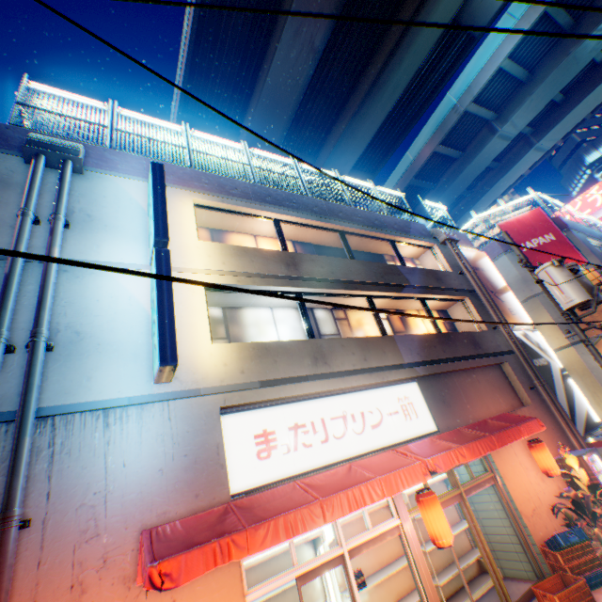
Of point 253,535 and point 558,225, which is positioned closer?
point 253,535

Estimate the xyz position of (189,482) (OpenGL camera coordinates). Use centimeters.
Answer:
(-188, -306, -509)

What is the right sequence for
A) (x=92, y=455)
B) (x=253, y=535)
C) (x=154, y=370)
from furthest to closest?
(x=154, y=370) > (x=92, y=455) > (x=253, y=535)

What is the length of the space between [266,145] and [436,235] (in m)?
14.0

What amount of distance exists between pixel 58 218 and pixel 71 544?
18.7ft

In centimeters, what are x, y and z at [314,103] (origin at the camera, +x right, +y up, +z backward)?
(98, 1417, -2164)

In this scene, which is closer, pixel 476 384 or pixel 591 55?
pixel 476 384

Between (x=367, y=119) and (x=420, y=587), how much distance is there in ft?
82.0

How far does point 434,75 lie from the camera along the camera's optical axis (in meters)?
22.4

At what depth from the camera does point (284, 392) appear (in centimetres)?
677

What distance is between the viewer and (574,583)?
6.35m

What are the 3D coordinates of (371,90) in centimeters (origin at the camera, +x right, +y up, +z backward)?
(473, 1420, -2033)

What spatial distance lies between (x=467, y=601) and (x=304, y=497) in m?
6.25

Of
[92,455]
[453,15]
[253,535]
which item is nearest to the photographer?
[253,535]

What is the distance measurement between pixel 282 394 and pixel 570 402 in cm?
1240

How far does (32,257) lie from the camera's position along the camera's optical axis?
1.81 metres

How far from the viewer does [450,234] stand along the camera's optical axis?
1484 centimetres

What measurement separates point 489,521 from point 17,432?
11279mm

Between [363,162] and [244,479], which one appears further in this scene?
[363,162]

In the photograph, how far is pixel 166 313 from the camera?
5520 millimetres

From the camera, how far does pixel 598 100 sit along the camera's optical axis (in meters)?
24.5

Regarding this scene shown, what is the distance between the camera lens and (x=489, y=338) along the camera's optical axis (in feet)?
39.8

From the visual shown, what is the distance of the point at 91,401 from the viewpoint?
5.07 metres
